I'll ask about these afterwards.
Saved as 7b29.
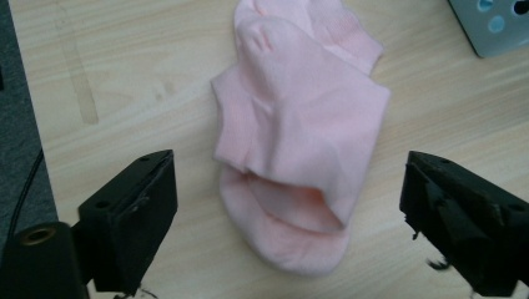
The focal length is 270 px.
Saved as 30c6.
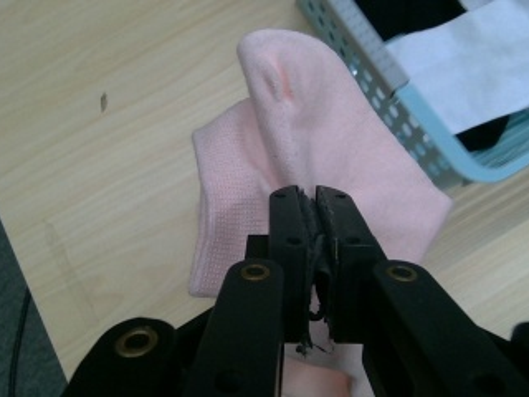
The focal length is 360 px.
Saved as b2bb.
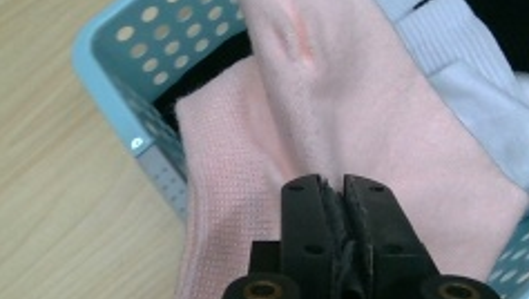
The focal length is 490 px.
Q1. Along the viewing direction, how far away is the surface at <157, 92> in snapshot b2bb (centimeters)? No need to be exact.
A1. ~29 cm.

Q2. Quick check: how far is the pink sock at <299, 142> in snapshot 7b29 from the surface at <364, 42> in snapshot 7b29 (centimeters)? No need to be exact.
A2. ~10 cm.

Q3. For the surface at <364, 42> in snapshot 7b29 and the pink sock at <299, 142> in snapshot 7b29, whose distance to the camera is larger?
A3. The surface at <364, 42> in snapshot 7b29.

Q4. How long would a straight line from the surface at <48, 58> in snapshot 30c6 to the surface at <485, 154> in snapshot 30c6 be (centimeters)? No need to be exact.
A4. ~36 cm.

